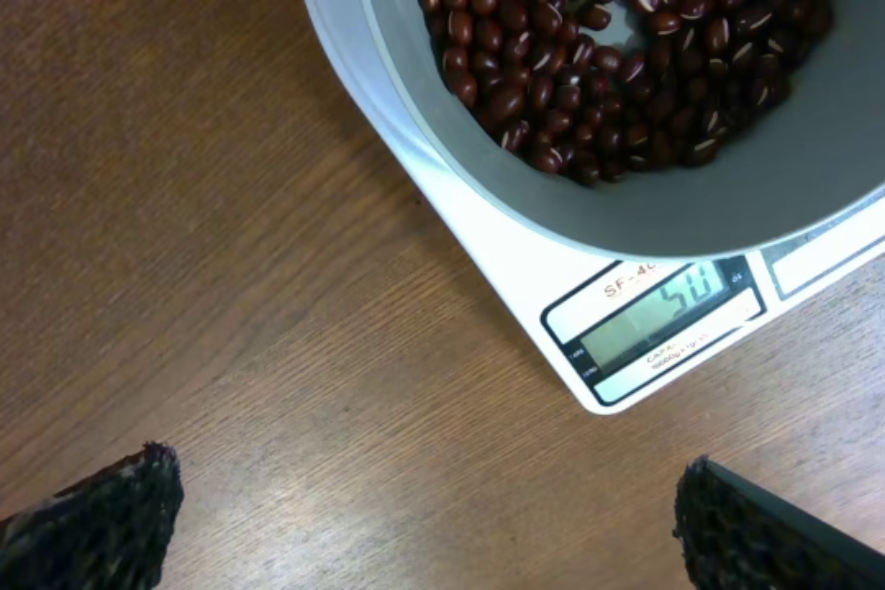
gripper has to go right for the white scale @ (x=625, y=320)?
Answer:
Yes
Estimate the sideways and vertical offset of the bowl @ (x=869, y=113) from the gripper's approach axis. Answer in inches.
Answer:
Right: 3.4 in; up: 2.3 in
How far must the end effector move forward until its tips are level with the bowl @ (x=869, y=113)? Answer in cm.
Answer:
3.8 cm
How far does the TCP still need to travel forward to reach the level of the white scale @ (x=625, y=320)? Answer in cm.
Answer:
9.0 cm
